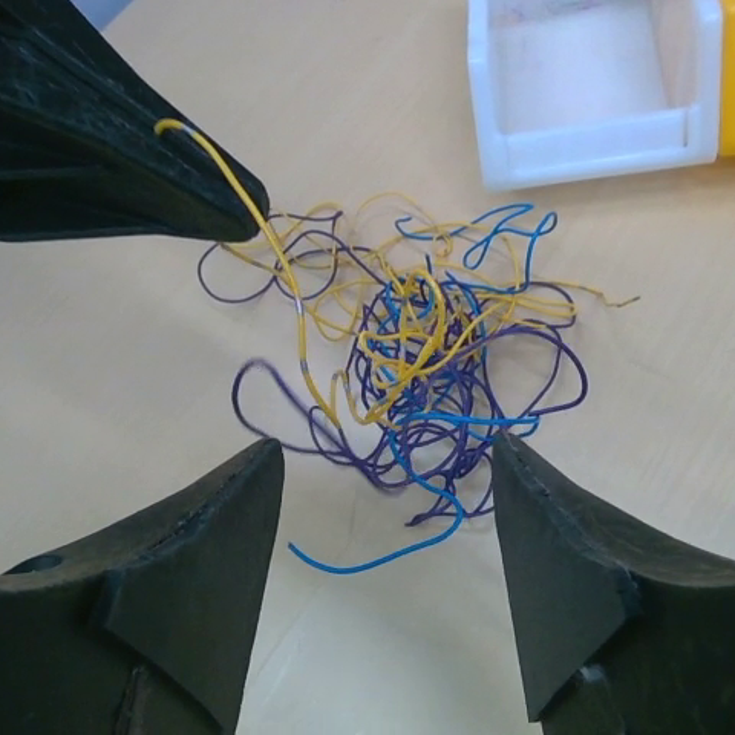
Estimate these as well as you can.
Q1. If the robot moves its gripper to the right, does the gripper move away from the white bin at (593, 88)? (yes/no)
A1. No

Q2. do the fingertips overshoot the white bin at (593, 88) when the gripper goes 68 cm forward? (yes/no)
A2. Yes

